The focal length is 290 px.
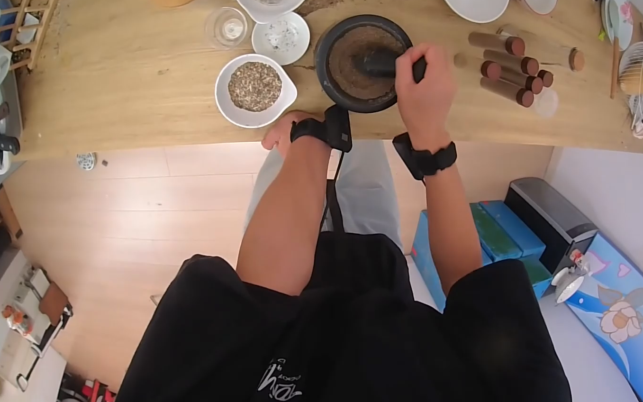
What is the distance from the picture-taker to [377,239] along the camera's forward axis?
1.768 ft

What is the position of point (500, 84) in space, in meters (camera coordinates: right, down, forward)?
(0.331, -0.211, 0.433)

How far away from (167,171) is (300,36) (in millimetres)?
1217

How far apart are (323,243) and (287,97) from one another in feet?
0.796

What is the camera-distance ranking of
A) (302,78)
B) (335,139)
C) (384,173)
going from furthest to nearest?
1. (384,173)
2. (302,78)
3. (335,139)

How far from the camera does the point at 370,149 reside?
31.71 inches

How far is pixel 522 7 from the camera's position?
38.5 cm

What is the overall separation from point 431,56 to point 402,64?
0.040 metres

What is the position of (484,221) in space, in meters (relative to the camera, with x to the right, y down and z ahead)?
(0.985, 0.140, 1.571)

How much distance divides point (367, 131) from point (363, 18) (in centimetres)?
22.6

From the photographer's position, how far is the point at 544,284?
3.836ft

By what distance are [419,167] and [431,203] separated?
53mm

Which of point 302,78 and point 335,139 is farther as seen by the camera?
point 302,78

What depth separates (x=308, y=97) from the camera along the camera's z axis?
459 mm

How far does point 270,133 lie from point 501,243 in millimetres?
1435

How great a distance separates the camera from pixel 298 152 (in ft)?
1.231

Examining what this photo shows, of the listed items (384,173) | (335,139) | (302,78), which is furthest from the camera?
(384,173)

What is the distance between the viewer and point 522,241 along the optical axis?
4.367 ft

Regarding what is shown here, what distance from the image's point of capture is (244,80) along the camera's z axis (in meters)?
0.407

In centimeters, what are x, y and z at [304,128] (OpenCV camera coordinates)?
(-2.6, -10.4, 41.2)

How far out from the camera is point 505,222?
59.78 inches
